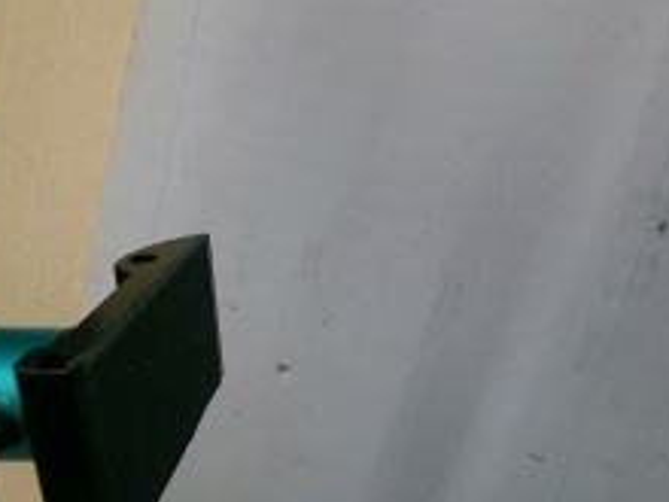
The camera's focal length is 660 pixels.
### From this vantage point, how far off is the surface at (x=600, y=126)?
Approximately 21.7 cm

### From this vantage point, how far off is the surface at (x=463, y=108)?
Approximately 23.1 cm

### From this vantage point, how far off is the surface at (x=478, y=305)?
Approximately 23.7 cm

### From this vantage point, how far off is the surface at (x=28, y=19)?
Approximately 29.9 cm

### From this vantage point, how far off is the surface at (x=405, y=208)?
Approximately 24.2 cm

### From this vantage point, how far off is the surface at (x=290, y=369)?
Approximately 26.3 cm

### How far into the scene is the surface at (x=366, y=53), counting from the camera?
Approximately 24.1 cm

